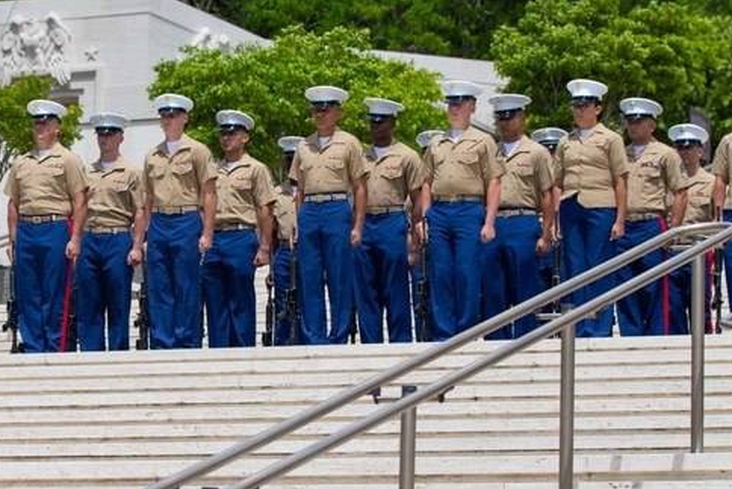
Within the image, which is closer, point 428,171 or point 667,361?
point 667,361

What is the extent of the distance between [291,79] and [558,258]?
1553 cm

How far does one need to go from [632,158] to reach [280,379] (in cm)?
394

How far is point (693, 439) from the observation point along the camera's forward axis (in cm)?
809

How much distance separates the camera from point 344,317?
498 inches

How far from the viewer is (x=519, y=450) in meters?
8.55

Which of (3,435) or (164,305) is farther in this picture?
(164,305)

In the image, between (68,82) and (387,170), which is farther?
(68,82)

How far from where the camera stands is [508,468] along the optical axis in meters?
8.05

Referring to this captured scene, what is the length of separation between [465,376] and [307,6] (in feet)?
127

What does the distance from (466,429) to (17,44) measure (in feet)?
86.3

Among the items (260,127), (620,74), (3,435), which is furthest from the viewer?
(620,74)

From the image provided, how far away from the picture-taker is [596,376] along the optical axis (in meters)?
9.72

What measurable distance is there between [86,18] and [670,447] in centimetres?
2734

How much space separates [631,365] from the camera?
9852 mm

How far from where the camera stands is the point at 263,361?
10.6 m

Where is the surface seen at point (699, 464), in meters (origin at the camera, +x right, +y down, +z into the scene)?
(1.29, 0.85, 7.81)

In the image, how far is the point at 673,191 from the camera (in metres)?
13.0

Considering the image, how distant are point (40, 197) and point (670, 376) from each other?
5.08m

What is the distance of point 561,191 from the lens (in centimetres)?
1283

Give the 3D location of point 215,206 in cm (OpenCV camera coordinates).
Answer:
(-95, -24, 1260)

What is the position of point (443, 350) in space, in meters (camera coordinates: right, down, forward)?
(0.26, 0.35, 6.64)

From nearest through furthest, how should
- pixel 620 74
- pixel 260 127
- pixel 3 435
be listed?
pixel 3 435
pixel 260 127
pixel 620 74
